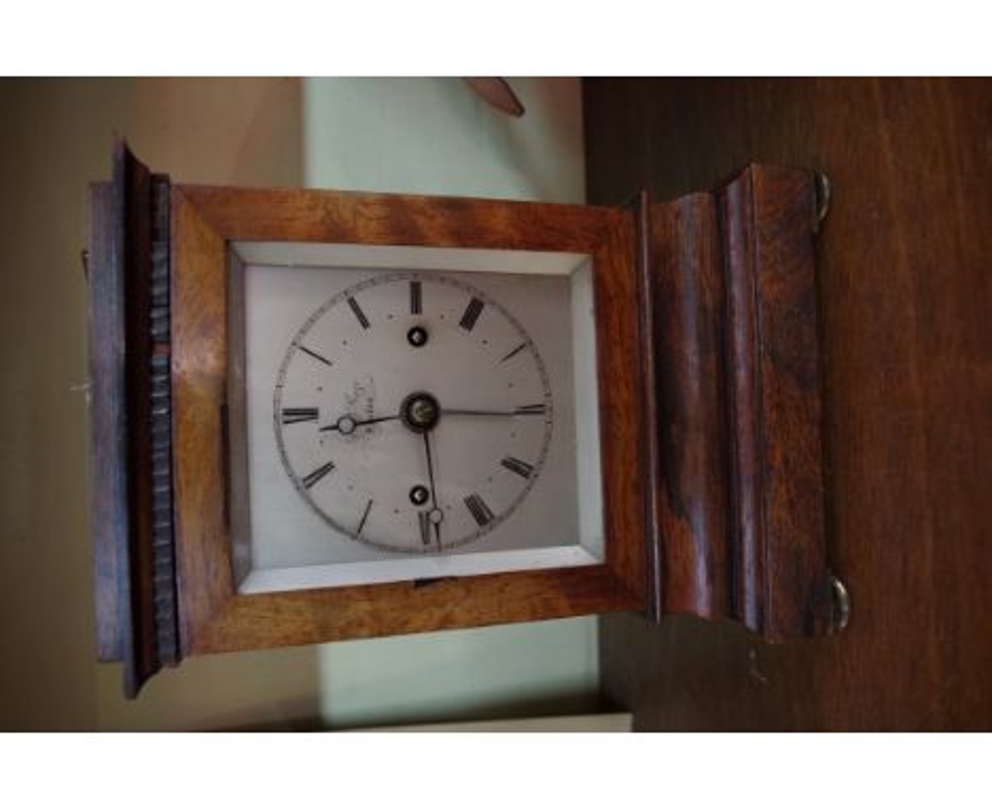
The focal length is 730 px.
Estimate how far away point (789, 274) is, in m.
0.240
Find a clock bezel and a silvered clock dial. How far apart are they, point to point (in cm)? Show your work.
Clock bezel: at (210, 401), depth ≈ 21.7 cm
Silvered clock dial: at (412, 411), depth ≈ 25.9 cm
Difference in the image plane ≈ 5.5 cm
Depth difference = 25.9 - 21.7 = 4.2 cm
Straight-line distance = √(difference in the image plane² + depth difference²) = √(5.5² + 4.2²) = 6.9 cm
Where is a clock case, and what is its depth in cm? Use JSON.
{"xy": [653, 371], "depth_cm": 23.9}
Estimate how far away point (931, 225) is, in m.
0.238
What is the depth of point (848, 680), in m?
0.252
